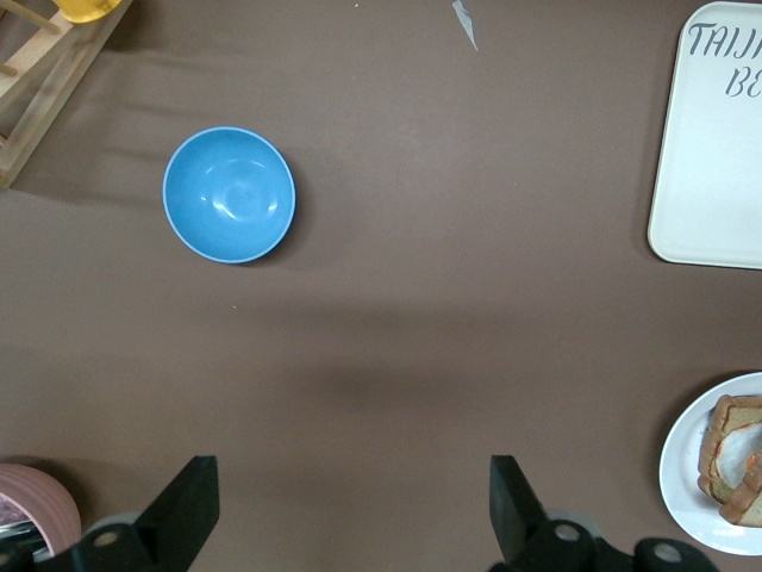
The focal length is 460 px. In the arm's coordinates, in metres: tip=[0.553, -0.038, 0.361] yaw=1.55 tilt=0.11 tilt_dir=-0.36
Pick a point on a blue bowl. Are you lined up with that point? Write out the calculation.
Blue bowl: pixel (229, 181)
Where the gripper would land: (387, 286)
Error right in the picture: about -0.167 m
Error up in the picture: about 0.118 m
Picture right, in the arm's axes = (cos(yaw), sin(yaw)) = (cos(1.55), sin(1.55)) = (0.021, 1.000)
Picture up, in the arm's axes = (-sin(yaw), cos(yaw)) = (-1.000, 0.021)
Move = error right * picture right + error up * picture up = -0.167 * (0.021, 1.000) + 0.118 * (-1.000, 0.021) = (-0.122, -0.165) m
Goal = tip + move = (0.553, -0.038) + (-0.122, -0.165) = (0.431, -0.203) m
Length of the move = sqrt((-0.122)^2 + (-0.165)^2) = 0.205 m
Lined up (within 0.02 m)? 0.205 >= 0.02, so no
